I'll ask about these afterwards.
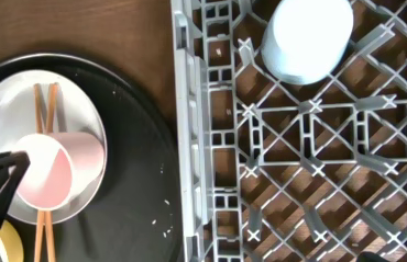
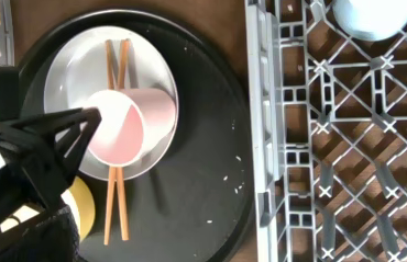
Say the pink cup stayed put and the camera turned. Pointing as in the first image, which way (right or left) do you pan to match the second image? left
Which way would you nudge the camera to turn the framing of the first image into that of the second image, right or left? left
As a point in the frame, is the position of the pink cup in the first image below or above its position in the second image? below
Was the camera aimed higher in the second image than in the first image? no
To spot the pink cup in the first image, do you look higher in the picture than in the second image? no
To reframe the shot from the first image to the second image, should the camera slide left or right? left
